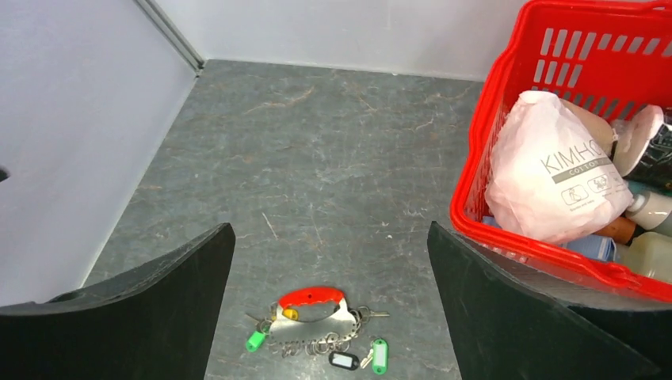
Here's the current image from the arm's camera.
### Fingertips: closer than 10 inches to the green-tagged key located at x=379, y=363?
no

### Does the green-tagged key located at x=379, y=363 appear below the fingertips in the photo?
yes

